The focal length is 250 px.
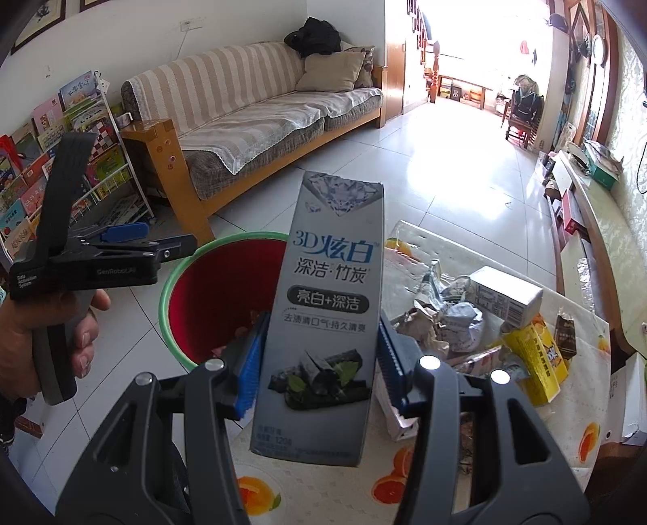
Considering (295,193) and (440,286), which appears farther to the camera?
(295,193)

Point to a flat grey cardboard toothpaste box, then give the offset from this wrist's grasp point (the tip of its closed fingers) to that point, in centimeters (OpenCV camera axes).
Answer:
(324, 315), offset (0.0, -1.1, -3.0)

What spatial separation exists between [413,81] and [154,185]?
9.497 feet

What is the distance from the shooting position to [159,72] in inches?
33.96

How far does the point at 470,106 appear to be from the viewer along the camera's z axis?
10.598 feet

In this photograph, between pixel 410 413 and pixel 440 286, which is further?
pixel 440 286

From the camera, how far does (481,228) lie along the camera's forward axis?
106.9cm

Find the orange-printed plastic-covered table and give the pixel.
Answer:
(400,481)

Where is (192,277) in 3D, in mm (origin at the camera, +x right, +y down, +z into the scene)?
(-206, 39, 357)

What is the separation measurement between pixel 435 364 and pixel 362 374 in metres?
0.031

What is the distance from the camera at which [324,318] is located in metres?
0.098

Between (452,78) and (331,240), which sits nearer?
(331,240)

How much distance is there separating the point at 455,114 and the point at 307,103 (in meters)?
2.486

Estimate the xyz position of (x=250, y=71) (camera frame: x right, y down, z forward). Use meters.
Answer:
(-0.481, -1.220, 1.291)

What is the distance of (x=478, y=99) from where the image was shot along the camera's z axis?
10.294 ft

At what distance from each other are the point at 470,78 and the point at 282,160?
13.508 feet

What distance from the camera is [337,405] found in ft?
0.272

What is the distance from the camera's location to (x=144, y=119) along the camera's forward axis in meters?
0.916

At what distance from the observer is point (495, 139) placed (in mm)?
2056
